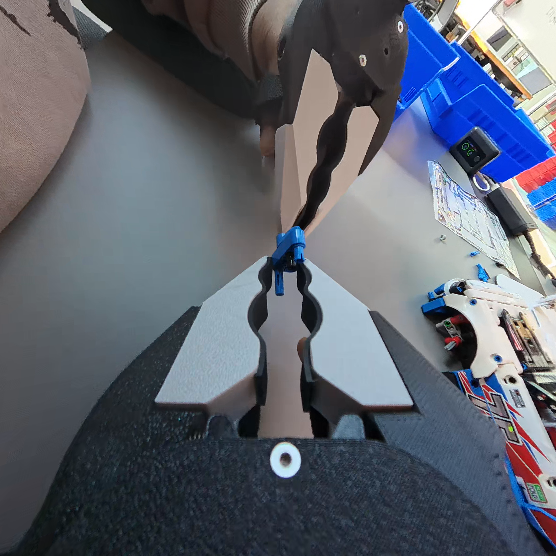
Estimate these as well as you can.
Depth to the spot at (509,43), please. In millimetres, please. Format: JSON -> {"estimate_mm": 2846}
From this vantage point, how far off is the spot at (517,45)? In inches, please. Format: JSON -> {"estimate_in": 109.0}
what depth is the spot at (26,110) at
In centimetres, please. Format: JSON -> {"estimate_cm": 13.9}
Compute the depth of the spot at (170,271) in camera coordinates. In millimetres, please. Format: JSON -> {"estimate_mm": 155}
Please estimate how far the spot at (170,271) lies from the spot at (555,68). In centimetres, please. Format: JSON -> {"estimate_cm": 350.7}
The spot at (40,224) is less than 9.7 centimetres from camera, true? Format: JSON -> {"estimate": false}
